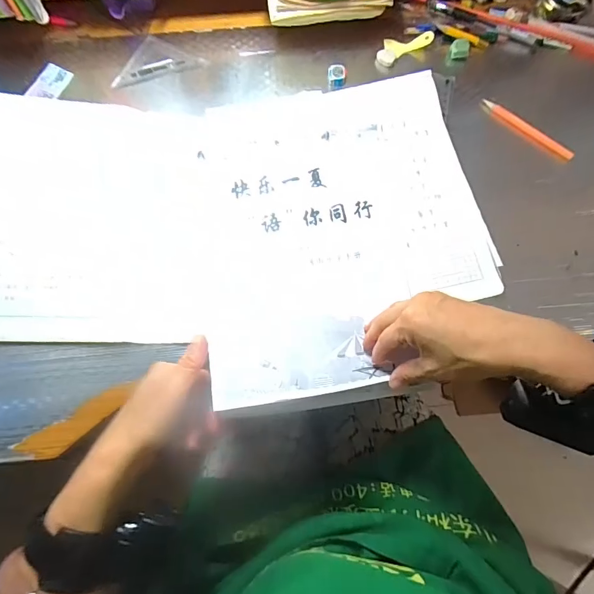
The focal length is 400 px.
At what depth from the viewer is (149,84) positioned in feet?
1.560

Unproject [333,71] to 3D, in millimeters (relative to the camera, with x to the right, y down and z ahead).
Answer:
(43, -265, 468)

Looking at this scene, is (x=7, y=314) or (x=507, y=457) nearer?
(x=7, y=314)

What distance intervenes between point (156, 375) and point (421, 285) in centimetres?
26.6

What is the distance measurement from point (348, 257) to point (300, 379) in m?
0.138

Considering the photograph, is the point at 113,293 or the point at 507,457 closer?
the point at 113,293

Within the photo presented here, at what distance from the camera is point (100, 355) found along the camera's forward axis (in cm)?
39.3

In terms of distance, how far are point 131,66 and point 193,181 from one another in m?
0.184

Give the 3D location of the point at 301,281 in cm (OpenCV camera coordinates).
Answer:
(0.4, -1.6, 41.1)

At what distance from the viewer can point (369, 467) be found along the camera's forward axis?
0.477m

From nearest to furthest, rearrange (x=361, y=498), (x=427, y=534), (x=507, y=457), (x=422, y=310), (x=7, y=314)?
(x=422, y=310) → (x=427, y=534) → (x=7, y=314) → (x=361, y=498) → (x=507, y=457)

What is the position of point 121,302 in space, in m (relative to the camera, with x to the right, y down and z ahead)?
(-0.175, 0.006, 0.396)

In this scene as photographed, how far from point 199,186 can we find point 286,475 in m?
0.358

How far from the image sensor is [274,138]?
0.439 meters

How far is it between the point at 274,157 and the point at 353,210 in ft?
0.343

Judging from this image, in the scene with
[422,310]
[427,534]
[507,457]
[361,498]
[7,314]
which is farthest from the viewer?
[507,457]

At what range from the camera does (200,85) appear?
1.564 ft

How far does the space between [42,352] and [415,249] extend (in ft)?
1.269

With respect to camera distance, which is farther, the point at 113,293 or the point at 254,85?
the point at 254,85

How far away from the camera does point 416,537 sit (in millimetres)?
346

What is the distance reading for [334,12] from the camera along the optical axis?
442 mm

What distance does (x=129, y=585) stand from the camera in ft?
0.958

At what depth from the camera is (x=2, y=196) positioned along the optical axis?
40.5cm
